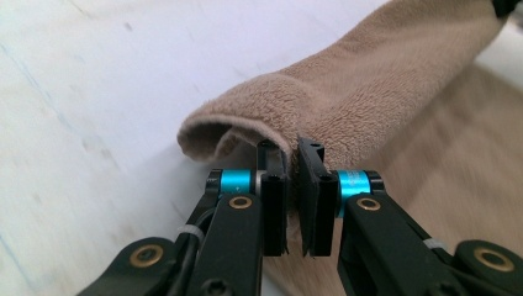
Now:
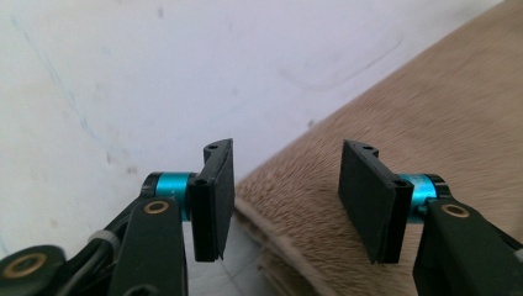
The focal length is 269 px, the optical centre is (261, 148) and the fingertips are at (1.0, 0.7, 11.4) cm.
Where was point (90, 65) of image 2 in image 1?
[65, 71]
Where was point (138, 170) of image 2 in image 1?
[112, 152]
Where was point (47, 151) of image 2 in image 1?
[27, 141]
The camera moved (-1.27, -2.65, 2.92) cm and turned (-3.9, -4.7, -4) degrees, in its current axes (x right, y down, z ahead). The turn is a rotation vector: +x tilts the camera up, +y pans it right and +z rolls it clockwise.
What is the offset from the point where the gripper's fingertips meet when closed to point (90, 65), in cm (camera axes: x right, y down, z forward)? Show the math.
In image 1: (65, 71)
Lens distortion: small
With the camera's turn undone = (65, 71) rotated by (3.9, 4.7, 4) degrees = (99, 43)
Parallax in y = 43 - 65 = -22 px
Pixels from centre = 43 - 148 = -105 px
Depth = (focal length × move down - pixels from centre × move ahead) / parallax = (269 × (-2.65) - (-105) × 2.92) / (-22) = (-712.85 - (-306.6)) / (-22) = -406.25 / (-22) = 18.5 cm
Right of the camera = (x - centre x) × depth / focal length = (90 - 261) × 18.5 / 269 = -11.8 cm
Down from the camera = (y - centre y) × depth / focal length = (65 - 148) × 18.5 / 269 = -5.7 cm
Offset = (right, down, depth) - fingertips = (-11.8, -5.7, 18.5) - (1.0, 0.7, 11.4) = (-12.8, -6.4, 7.1) cm
Between the fingers? no
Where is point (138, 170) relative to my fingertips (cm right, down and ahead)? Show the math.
In image 1: (112, 152)
Lens distortion: small
With the camera's turn undone = (112, 152) rotated by (3.9, 4.7, 4) degrees = (140, 125)
Parallax in y = 125 - 170 = -45 px
Pixels from centre = 125 - 148 = -23 px
Depth = (focal length × move down - pixels from centre × move ahead) / parallax = (269 × (-2.65) - (-23) × 2.92) / (-45) = (-712.85 - (-67.16)) / (-45) = -645.69 / (-45) = 14.3 cm
Right of the camera = (x - centre x) × depth / focal length = (138 - 261) × 14.3 / 269 = -6.5 cm
Down from the camera = (y - centre y) × depth / focal length = (170 - 148) × 14.3 / 269 = 1.2 cm
Offset = (right, down, depth) - fingertips = (-6.5, 1.2, 14.3) - (1.0, 0.7, 11.4) = (-7.5, 0.5, 2.9) cm
Between the fingers? no
